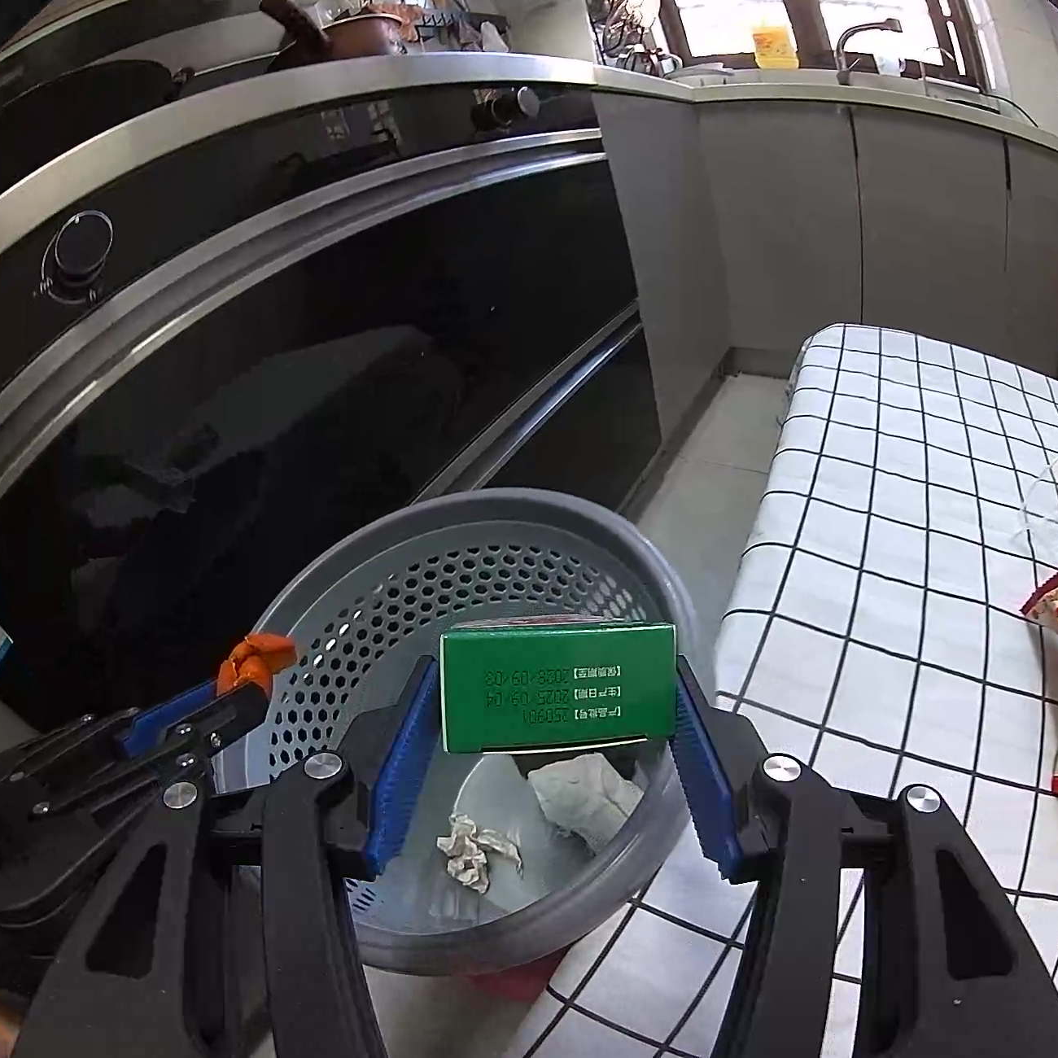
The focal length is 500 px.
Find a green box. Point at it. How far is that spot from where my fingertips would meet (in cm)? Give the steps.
Where the fingertips would meet: pixel (555, 694), depth: about 12.9 cm
Green box: pixel (559, 681), depth: about 10.2 cm
Forward = object depth - fingertip depth = 10.2 - 12.9 = -2.7 cm
Right of the fingertips: about 0.1 cm
Down from the fingertips: about -1.1 cm
Total distance = sqrt(forward^2 + right^2 + down^2) = sqrt((-2.7)^2 + 0.1^2 + (-1.1)^2) = 2.9 cm
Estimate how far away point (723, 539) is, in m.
0.849
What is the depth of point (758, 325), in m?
1.090
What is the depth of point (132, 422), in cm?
23.1
